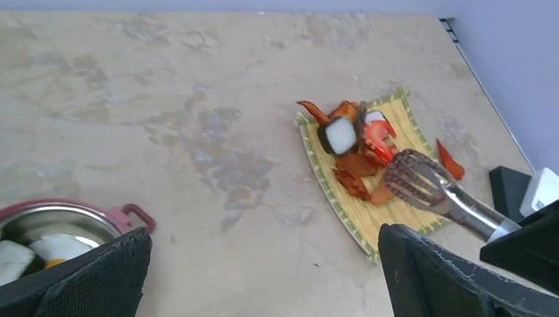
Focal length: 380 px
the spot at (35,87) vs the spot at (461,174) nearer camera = spot at (35,87)
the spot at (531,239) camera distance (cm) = 27.8
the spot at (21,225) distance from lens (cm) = 34.4
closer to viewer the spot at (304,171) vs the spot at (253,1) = spot at (304,171)
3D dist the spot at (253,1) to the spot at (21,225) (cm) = 44.9
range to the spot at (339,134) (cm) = 50.1
